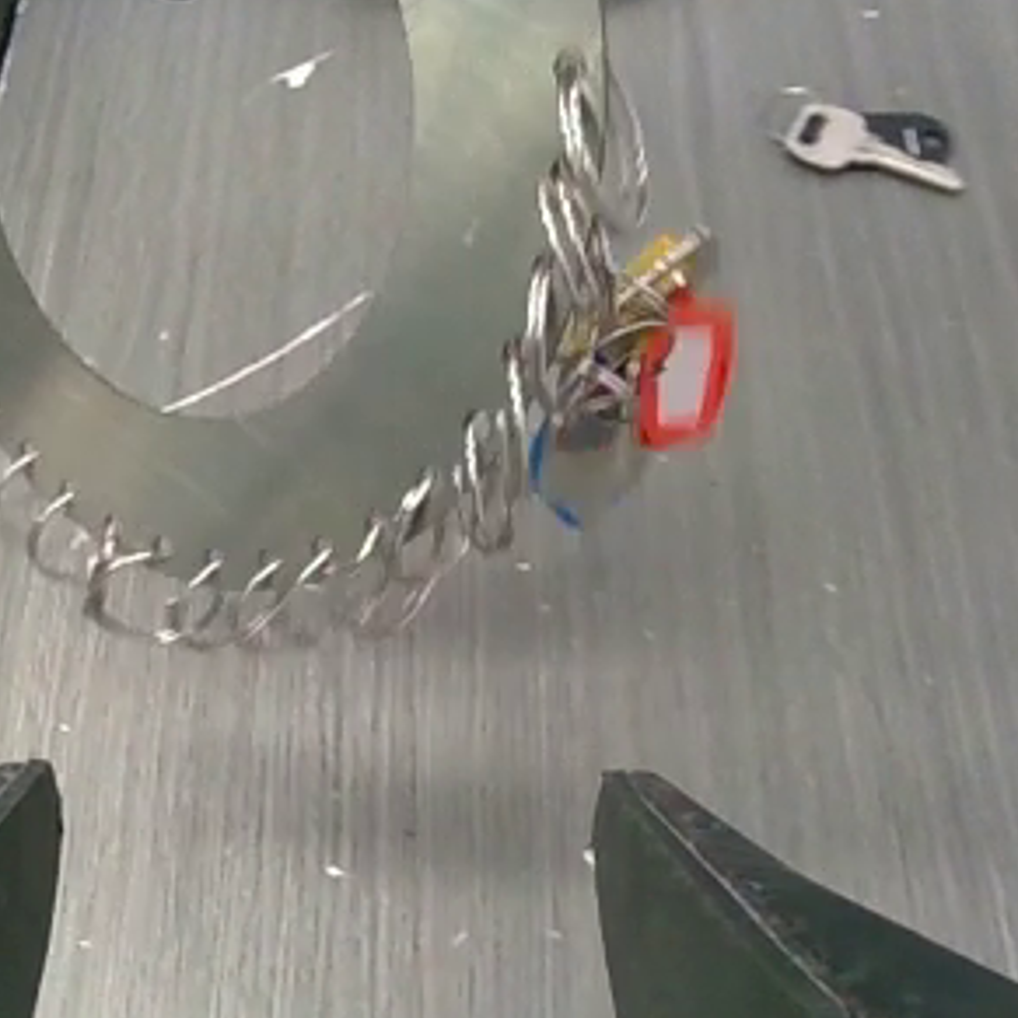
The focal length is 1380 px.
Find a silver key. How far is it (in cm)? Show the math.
Position in the image: (830, 138)
Endpoints: (787, 128), (954, 169)
Apparent span = √((954 - 787)² + (169 - 128)²) = 172 px
Physical span ≈ 5.1 cm
Distance from the camera = focal length × physical span / apparent span = 1380 × 5.1 / 172 = 40.9 cm
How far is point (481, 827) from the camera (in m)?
0.329
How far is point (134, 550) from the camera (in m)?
0.218
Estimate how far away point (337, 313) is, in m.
0.403
